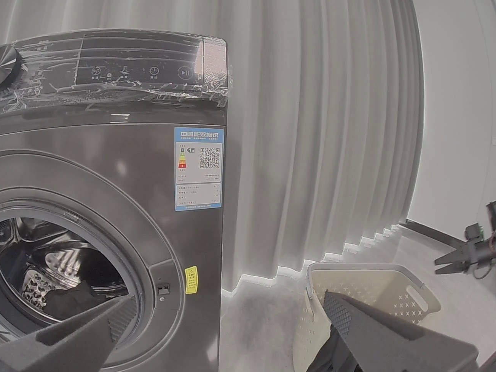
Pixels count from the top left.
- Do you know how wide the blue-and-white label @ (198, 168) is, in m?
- 0.065m
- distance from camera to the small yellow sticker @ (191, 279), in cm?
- 30.6cm
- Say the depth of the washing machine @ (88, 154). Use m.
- 0.208m
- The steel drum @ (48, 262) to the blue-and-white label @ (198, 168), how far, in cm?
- 60.0cm
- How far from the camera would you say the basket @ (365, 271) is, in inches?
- 21.8in
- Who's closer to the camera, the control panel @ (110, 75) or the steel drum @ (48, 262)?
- the control panel
